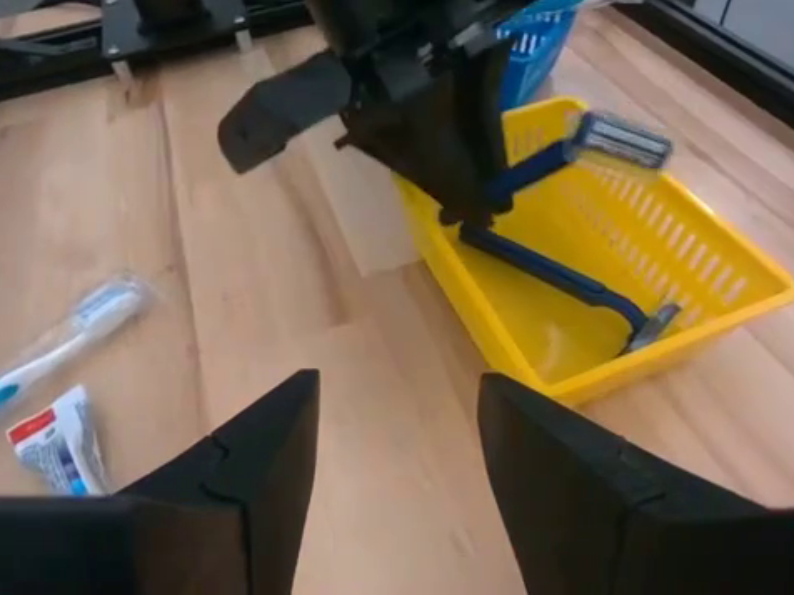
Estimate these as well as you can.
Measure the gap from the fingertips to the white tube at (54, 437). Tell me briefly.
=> Distance from the claw tips to the white tube at (54, 437) is estimated at 19.1 centimeters.
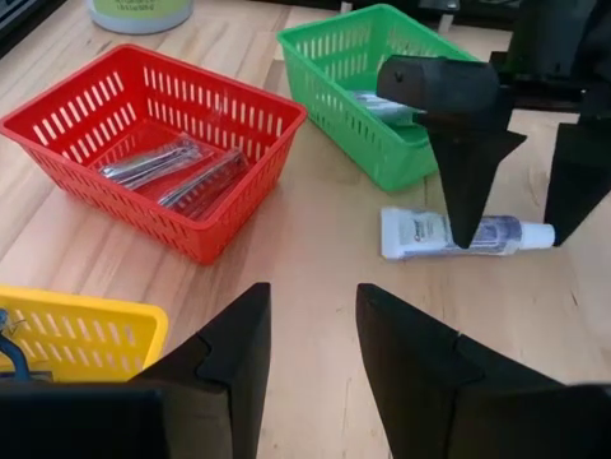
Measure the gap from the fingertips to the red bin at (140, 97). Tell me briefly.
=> Distance from the claw tips to the red bin at (140, 97) is estimated at 26.0 centimeters.
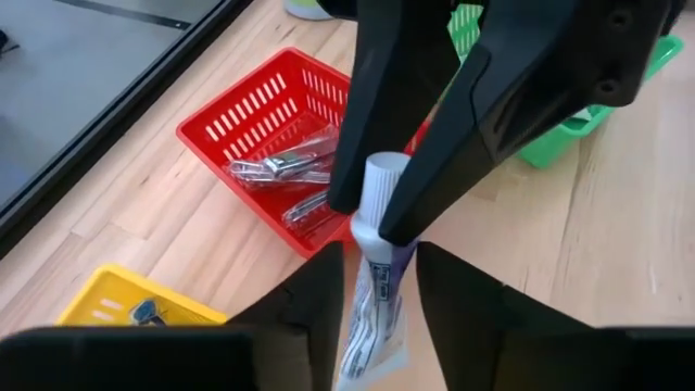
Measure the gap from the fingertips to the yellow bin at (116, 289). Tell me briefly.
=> Distance from the claw tips to the yellow bin at (116, 289) is estimated at 17.7 centimeters.
